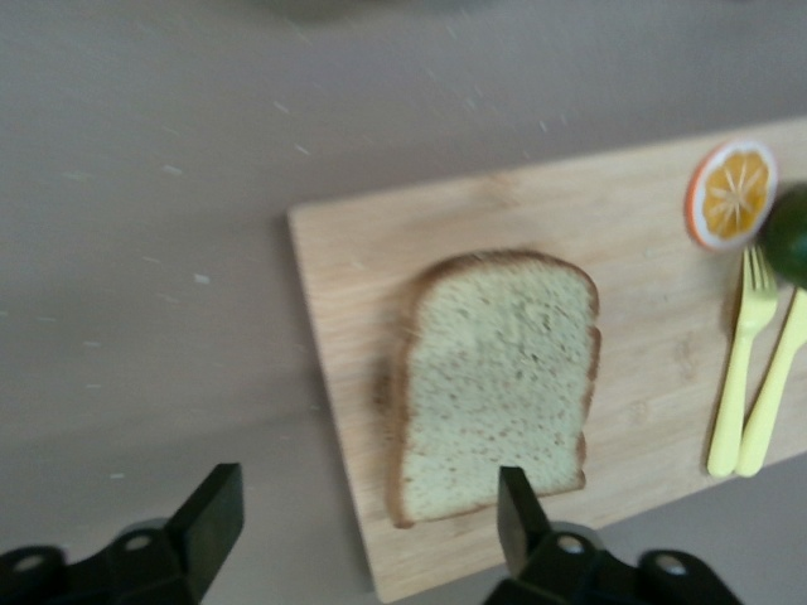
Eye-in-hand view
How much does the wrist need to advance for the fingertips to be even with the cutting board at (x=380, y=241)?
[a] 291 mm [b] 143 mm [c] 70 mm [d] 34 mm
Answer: c
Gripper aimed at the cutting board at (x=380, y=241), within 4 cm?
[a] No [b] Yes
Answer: a
